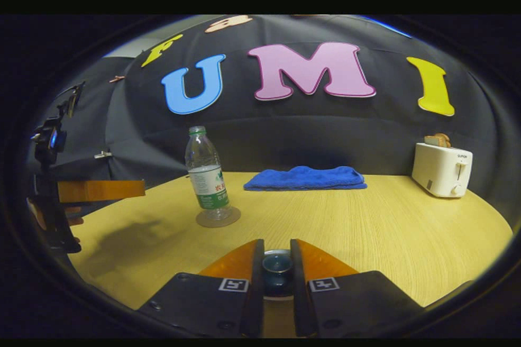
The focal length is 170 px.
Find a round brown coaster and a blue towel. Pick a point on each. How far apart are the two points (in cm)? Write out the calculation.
Round brown coaster: at (205, 222), depth ≈ 31.9 cm
Blue towel: at (304, 178), depth ≈ 50.3 cm
Offset across the image ≈ 25.5 cm
Depth offset = 50.3 − 31.9 = 18.4 cm
Distance = √(offset across the image² + depth offset²) = √(25.5² + 18.4²) = 31.4 cm
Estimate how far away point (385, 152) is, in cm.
47.3
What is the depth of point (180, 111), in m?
0.570
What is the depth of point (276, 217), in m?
0.332
